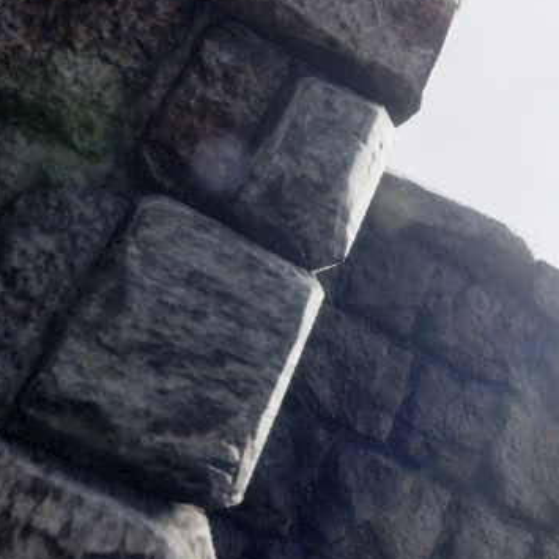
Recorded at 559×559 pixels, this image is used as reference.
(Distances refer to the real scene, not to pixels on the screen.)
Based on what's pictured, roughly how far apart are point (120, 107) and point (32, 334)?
384 mm

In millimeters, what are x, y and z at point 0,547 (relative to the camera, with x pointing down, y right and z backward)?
(313, -332, -707)

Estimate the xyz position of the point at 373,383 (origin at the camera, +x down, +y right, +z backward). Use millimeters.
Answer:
(401, 386, -2097)

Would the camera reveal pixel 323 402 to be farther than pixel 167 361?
Yes

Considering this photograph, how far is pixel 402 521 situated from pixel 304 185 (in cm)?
165

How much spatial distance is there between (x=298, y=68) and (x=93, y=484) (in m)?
0.77

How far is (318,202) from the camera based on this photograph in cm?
87

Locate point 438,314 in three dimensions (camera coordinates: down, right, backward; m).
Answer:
(0.14, 0.70, -2.20)

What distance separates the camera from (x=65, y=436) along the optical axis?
780 millimetres

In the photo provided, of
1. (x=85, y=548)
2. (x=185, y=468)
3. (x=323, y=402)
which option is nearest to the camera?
(x=85, y=548)

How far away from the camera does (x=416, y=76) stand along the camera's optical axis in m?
0.95

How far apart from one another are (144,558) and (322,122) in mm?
706

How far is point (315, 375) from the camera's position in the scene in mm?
2043

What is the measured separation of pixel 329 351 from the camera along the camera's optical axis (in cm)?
207

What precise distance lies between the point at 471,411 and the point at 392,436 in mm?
377

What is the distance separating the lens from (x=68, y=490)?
753 mm

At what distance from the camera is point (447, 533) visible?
210 cm

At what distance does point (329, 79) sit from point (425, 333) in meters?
1.47

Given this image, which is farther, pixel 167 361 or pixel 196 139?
pixel 196 139

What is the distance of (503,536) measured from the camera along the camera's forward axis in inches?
84.8

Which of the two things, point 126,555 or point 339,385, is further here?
point 339,385

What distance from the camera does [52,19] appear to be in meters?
0.84

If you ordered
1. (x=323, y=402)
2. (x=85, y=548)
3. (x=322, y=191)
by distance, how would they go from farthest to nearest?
(x=323, y=402)
(x=322, y=191)
(x=85, y=548)
